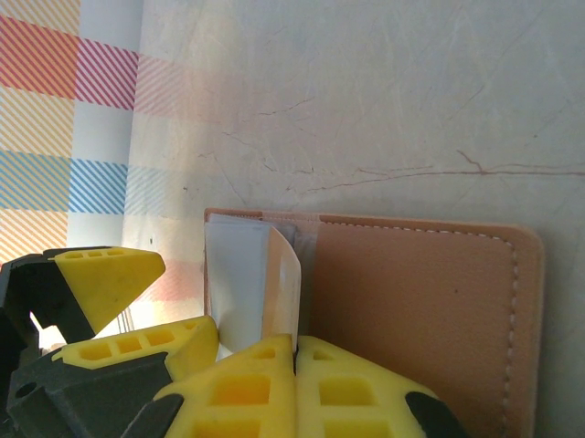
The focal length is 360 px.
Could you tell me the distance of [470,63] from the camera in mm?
76

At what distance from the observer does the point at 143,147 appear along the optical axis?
0.43 meters

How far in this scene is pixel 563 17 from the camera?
6.2 centimetres

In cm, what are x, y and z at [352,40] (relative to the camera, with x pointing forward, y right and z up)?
(11.0, 2.0, 5.5)

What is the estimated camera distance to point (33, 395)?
113 millimetres

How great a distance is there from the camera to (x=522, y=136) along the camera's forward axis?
0.219 feet

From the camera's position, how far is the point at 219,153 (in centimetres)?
20.3

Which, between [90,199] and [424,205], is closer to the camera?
[424,205]

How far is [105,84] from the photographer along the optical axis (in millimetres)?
530

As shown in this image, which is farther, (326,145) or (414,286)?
(326,145)

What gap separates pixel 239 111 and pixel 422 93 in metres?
0.12

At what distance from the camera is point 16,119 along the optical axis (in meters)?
0.49

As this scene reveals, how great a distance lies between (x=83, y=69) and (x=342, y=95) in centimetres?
53.6

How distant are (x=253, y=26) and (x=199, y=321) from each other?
0.14 m

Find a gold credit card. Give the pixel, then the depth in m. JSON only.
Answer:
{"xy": [283, 288], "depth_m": 0.119}

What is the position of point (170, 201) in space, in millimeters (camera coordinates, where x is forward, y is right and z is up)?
(298, -98, 16)

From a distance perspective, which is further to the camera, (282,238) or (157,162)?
(157,162)
